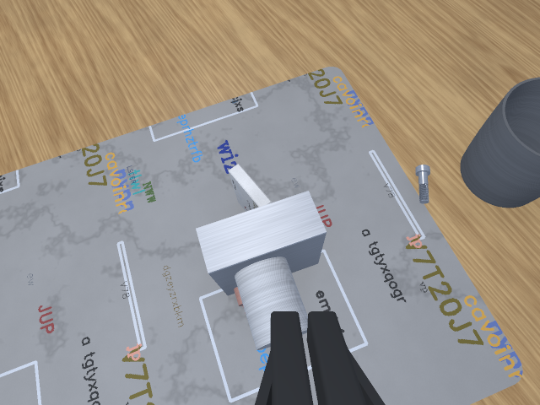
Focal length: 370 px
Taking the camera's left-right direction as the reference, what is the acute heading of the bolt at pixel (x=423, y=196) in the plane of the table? 83°.
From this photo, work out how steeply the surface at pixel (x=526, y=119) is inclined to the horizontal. 88°.
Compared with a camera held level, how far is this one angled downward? 66°.
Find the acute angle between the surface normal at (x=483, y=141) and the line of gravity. 89°.
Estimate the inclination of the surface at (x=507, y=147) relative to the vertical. 0°.
